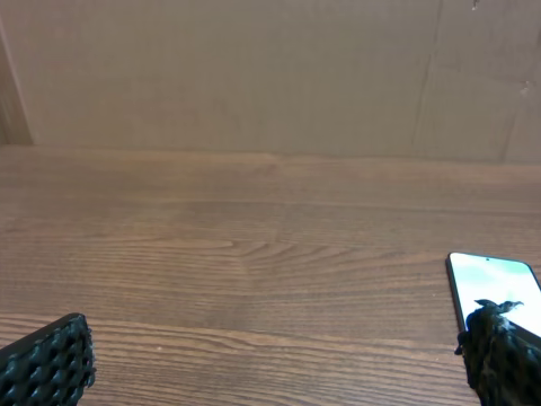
distance gripper fingertips→the phone at (498, 280) in centimeters?
around 33.0 cm
